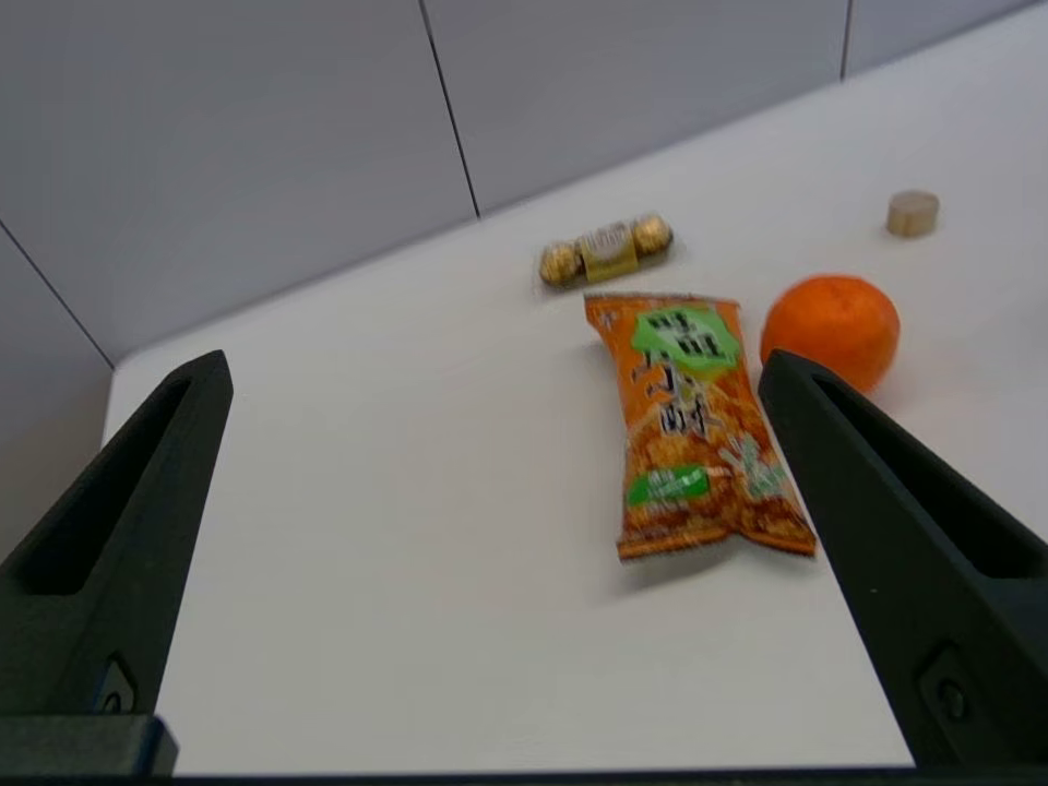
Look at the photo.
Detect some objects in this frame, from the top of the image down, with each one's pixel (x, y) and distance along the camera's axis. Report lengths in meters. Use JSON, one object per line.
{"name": "small beige cylinder", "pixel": [913, 213], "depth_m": 0.508}
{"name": "gold wrapped candy", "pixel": [616, 249], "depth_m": 0.564}
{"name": "orange fruit", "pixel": [846, 325], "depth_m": 0.387}
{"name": "orange snack bag", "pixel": [703, 466], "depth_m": 0.370}

